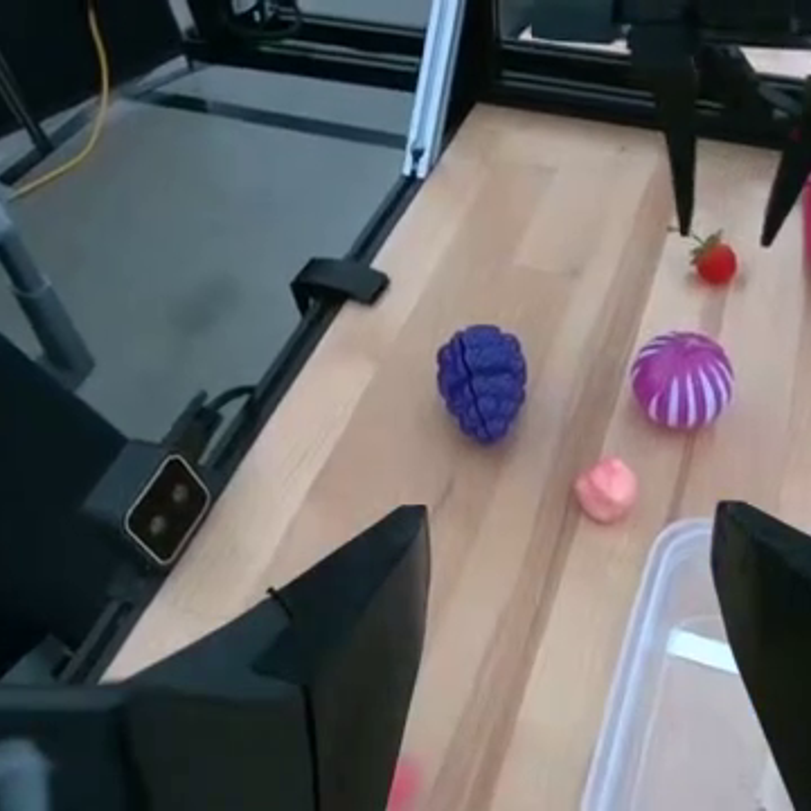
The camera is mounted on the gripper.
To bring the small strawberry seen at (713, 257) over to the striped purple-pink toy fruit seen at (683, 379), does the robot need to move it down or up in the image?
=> down
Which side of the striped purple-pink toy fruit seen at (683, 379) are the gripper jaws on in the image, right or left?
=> left
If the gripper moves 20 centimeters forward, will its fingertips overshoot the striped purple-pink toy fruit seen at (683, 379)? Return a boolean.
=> false
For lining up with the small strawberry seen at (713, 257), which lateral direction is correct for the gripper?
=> right
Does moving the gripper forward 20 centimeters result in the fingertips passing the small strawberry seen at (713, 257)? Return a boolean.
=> false
